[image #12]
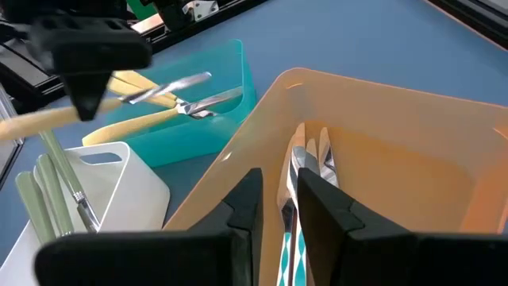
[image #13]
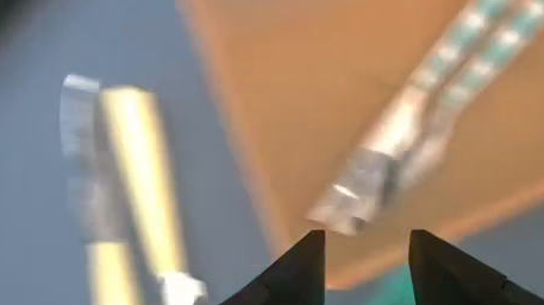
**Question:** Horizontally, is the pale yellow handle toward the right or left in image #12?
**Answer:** left

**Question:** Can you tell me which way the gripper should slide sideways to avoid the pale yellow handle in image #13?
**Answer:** right

